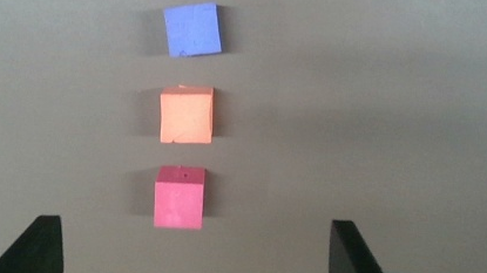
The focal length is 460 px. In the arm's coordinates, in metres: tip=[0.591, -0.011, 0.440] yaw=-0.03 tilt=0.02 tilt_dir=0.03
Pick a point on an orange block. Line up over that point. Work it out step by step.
Orange block: at (187, 104)
Where the gripper would land: (210, 98)
Error right in the image: about -0.028 m
Error up in the image: about -0.007 m
Image right, in the arm's axes = (cos(yaw), sin(yaw)) = (cos(-0.03), sin(-0.03)) = (1.000, -0.030)
Image up, in the arm's axes = (-sin(yaw), cos(yaw)) = (0.030, 1.000)
Move = error right * image right + error up * image up = -0.028 * (1.000, -0.030) + (-0.007) * (0.030, 1.000) = (-0.028, -0.006) m
Target = tip + move = (0.591, -0.011) + (-0.028, -0.006) = (0.563, -0.017) m
Distance to move = sqrt((-0.028)^2 + (-0.006)^2) = 0.029 m
Lined up before the move (within 0.02 m)? 0.029 >= 0.02, so no
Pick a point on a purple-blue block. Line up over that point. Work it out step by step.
Purple-blue block: at (191, 22)
Where the gripper would land: (210, 98)
Error right in the image: about -0.020 m
Error up in the image: about 0.090 m
Image right, in the arm's axes = (cos(yaw), sin(yaw)) = (cos(-0.03), sin(-0.03)) = (1.000, -0.030)
Image up, in the arm's axes = (-sin(yaw), cos(yaw)) = (0.030, 1.000)
Move = error right * image right + error up * image up = -0.020 * (1.000, -0.030) + 0.090 * (0.030, 1.000) = (-0.017, 0.091) m
Target = tip + move = (0.591, -0.011) + (-0.017, 0.091) = (0.574, 0.080) m
Distance to move = sqrt((-0.017)^2 + 0.091^2) = 0.093 m
Lined up before the move (within 0.02 m)? 0.093 >= 0.02, so no
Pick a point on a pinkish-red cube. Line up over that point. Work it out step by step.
Pinkish-red cube: at (178, 186)
Where the gripper would land: (210, 98)
Error right in the image: about -0.042 m
Error up in the image: about -0.110 m
Image right, in the arm's axes = (cos(yaw), sin(yaw)) = (cos(-0.03), sin(-0.03)) = (1.000, -0.030)
Image up, in the arm's axes = (-sin(yaw), cos(yaw)) = (0.030, 1.000)
Move = error right * image right + error up * image up = -0.042 * (1.000, -0.030) + (-0.110) * (0.030, 1.000) = (-0.045, -0.109) m
Target = tip + move = (0.591, -0.011) + (-0.045, -0.109) = (0.546, -0.120) m
Distance to move = sqrt((-0.045)^2 + (-0.109)^2) = 0.118 m
Lined up before the move (within 0.02 m)? 0.118 >= 0.02, so no
